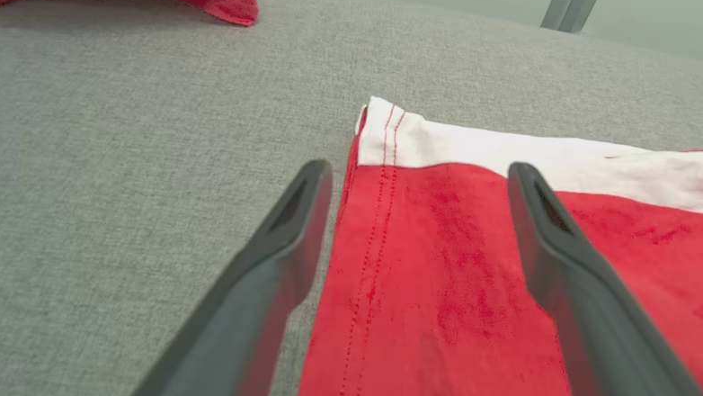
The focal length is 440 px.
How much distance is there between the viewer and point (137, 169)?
197 mm

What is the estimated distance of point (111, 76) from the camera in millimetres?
236

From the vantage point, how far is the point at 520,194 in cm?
9.2

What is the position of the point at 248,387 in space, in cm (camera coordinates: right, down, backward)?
(-1.5, 2.8, -6.9)

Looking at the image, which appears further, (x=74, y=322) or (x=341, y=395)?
(x=74, y=322)

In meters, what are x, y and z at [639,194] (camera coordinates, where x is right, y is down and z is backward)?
(0.131, -0.001, -0.188)

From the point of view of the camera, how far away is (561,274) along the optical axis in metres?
0.075

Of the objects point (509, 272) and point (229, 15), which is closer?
point (509, 272)

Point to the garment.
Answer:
(635, 274)

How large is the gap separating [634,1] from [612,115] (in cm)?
49.1

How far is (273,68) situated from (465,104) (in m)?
0.113

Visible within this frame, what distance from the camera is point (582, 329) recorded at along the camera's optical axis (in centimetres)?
6.7

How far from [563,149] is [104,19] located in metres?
0.275

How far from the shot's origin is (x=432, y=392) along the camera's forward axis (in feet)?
0.455

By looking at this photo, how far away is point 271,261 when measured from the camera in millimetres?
79

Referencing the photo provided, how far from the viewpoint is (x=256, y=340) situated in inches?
2.83

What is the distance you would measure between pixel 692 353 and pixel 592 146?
10.6 centimetres

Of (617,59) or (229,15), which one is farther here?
(617,59)
